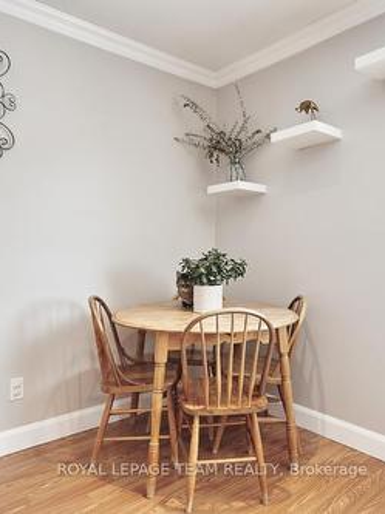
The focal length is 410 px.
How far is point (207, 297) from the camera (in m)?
2.219
